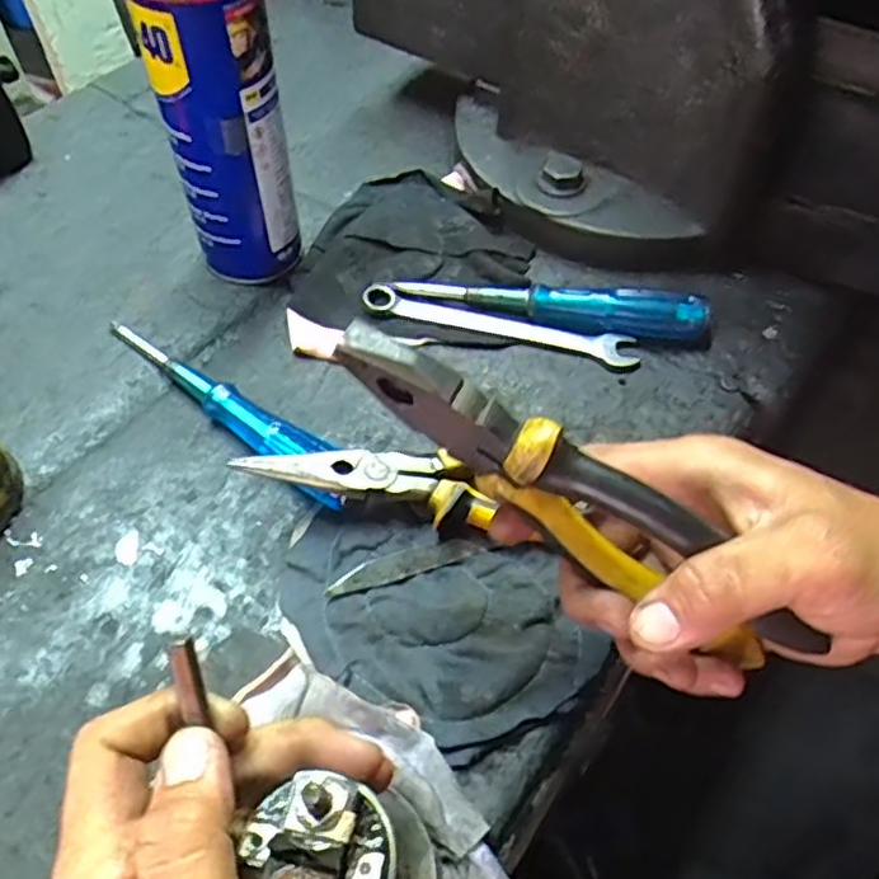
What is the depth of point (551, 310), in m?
0.438
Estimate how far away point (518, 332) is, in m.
0.450
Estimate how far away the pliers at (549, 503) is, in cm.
26.3
